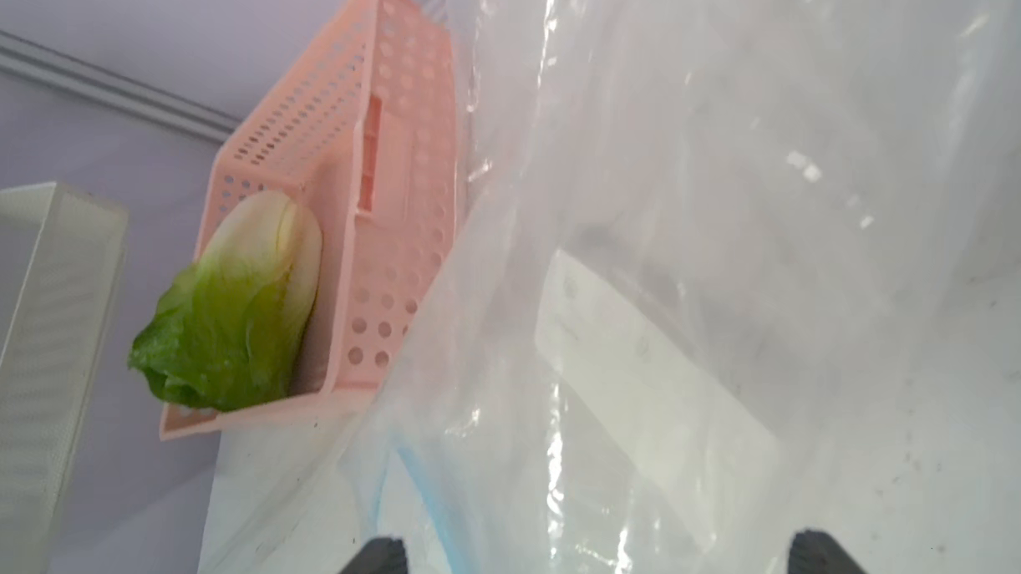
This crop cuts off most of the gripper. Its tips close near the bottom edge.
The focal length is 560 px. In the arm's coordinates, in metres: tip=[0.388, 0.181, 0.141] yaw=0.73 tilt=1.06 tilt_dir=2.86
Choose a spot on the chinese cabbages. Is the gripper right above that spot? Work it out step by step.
Chinese cabbages: pixel (235, 312)
Spot straight below the gripper: (858, 529)
Error right in the picture: about -0.428 m
Error up in the picture: about 0.124 m
Picture right, in the arm's axes = (cos(yaw), sin(yaw)) = (cos(0.73), sin(0.73)) = (0.745, 0.667)
Picture up, in the arm's axes = (-sin(yaw), cos(yaw)) = (-0.667, 0.745)
Move = error right * picture right + error up * picture up = -0.428 * (0.745, 0.667) + 0.124 * (-0.667, 0.745) = (-0.402, -0.193) m
New position = tip + move = (0.388, 0.181) + (-0.402, -0.193) = (-0.014, -0.012) m
Distance to move = sqrt((-0.402)^2 + (-0.193)^2) = 0.446 m
Lined up (within 0.02 m)? 0.446 >= 0.02, so no
